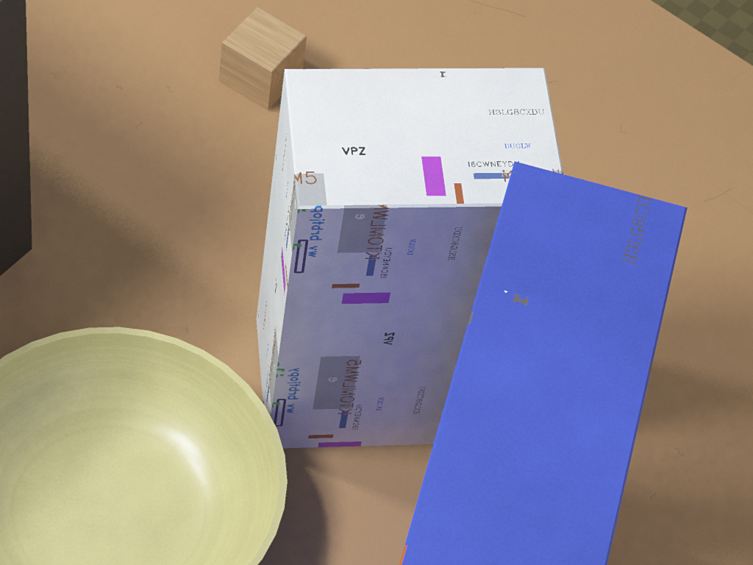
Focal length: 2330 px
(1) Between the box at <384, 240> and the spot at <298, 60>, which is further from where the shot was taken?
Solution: spot at <298, 60>
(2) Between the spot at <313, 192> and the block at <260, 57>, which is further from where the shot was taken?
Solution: block at <260, 57>
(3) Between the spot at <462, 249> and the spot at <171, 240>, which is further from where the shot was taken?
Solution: spot at <171, 240>
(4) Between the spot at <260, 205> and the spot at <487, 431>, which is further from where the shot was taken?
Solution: spot at <260, 205>
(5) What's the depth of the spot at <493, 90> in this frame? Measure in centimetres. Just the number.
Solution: 86.7
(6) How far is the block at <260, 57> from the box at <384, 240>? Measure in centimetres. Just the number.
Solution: 22.4
